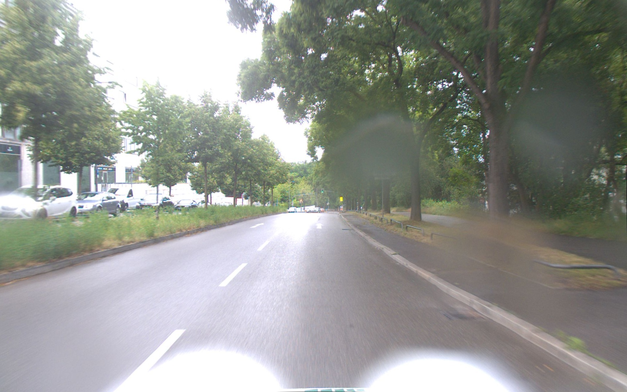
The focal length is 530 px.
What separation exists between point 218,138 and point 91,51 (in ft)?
54.9

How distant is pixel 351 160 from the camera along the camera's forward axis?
46.9 m

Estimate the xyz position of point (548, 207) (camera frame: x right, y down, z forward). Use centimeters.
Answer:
(1018, 64, 2339)

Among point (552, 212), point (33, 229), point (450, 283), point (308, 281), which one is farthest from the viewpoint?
point (552, 212)

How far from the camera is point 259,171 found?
46586 mm

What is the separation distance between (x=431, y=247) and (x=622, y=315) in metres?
8.18

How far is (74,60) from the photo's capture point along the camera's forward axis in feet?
40.9

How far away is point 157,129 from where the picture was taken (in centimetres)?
2209

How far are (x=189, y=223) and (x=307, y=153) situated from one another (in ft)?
80.6

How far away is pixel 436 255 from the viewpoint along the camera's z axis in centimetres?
1233

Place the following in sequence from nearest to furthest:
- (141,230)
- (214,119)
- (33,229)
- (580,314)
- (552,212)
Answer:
1. (580,314)
2. (33,229)
3. (141,230)
4. (552,212)
5. (214,119)

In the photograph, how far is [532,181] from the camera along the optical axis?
77.6ft

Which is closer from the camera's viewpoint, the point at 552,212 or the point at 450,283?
the point at 450,283

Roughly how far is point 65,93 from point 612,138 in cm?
1608

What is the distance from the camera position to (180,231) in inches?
773

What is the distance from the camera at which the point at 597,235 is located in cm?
1621

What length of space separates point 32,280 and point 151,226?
7.39 metres

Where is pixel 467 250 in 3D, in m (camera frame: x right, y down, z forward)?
(3.45, 1.27, 12.20)

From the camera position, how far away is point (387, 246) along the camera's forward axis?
48.8 ft

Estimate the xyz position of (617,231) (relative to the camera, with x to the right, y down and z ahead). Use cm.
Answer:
(867, 108, 1531)

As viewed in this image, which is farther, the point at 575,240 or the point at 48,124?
the point at 575,240

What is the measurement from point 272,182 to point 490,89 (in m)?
43.7

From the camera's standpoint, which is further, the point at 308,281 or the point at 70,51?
the point at 70,51
